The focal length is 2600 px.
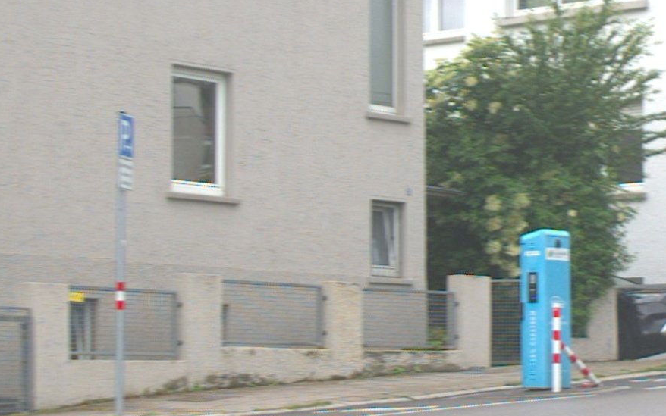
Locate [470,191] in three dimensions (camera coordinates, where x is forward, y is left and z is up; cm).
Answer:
(3617, -191, 23)

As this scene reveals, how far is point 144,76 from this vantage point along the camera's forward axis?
99.8ft

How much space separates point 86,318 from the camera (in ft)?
91.3

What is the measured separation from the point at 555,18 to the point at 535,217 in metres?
2.91

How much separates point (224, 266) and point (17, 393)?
3.83m

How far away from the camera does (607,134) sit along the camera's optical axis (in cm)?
3607

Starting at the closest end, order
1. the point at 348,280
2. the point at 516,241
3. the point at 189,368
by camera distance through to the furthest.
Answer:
the point at 189,368 → the point at 348,280 → the point at 516,241

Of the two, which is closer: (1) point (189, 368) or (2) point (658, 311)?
(1) point (189, 368)

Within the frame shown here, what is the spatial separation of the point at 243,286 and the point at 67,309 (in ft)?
10.7

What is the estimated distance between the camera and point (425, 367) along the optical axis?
33.1 metres

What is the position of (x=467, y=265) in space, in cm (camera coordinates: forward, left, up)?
(3763, -195, -83)

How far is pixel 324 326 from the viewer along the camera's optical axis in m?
33.0

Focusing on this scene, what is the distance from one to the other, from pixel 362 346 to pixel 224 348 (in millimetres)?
2736

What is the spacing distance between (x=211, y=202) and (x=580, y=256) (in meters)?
4.83

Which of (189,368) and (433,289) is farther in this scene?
(433,289)

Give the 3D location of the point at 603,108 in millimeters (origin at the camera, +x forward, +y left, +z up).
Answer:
(36350, -3777, 1382)

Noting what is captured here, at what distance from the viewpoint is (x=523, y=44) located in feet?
123

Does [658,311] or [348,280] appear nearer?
[348,280]

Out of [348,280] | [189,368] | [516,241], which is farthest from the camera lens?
[516,241]

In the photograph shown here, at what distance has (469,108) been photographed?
3773cm

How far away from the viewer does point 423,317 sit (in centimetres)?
3467

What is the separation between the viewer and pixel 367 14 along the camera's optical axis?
34041 millimetres

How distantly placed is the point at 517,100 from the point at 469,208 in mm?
1757
